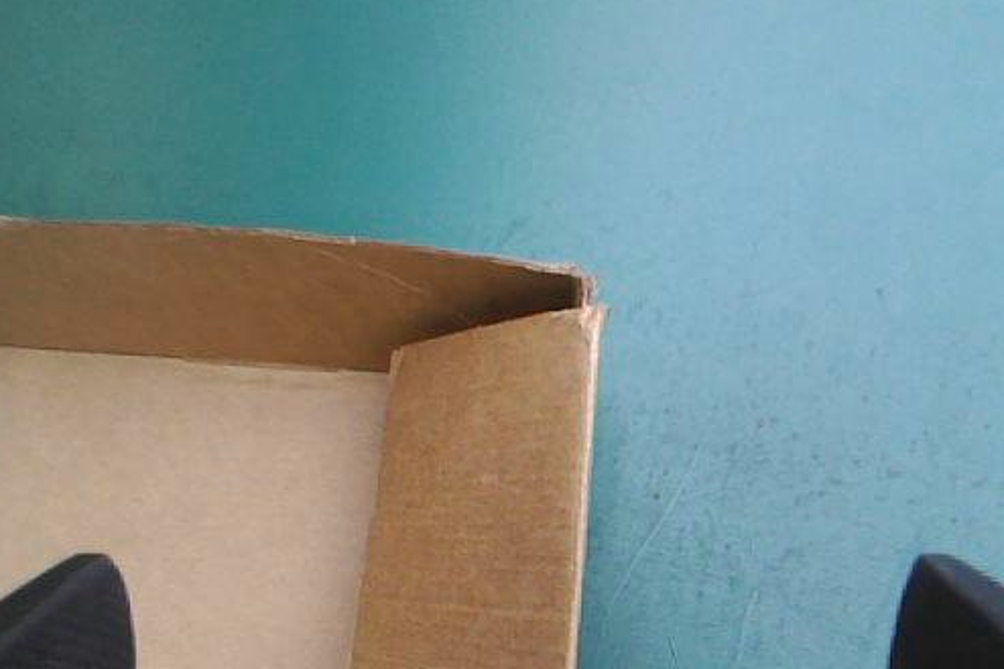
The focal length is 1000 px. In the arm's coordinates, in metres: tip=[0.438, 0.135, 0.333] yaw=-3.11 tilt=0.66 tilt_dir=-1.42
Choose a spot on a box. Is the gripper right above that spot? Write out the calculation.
Box: pixel (322, 440)
Where the gripper would land: (549, 643)
Error right in the image ≈ -0.093 m
Error up in the image ≈ 0.077 m
Image right, in the arm's axes = (cos(yaw), sin(yaw)) = (cos(-3.11), sin(-3.11)) = (-1.000, -0.032)
Image up, in the arm's axes = (-sin(yaw), cos(yaw)) = (0.032, -1.000)
Move = error right × image right + error up × image up = -0.093 × (-1.000, -0.032) + 0.077 × (0.032, -1.000) = (0.095, -0.074) m
New position = tip + move = (0.438, 0.135) + (0.095, -0.074) = (0.533, 0.061) m
Length of the move = √(0.095² + (-0.074)²) = 0.120 m
Lined up (within 0.02 m)? 0.120 ≥ 0.02, so no
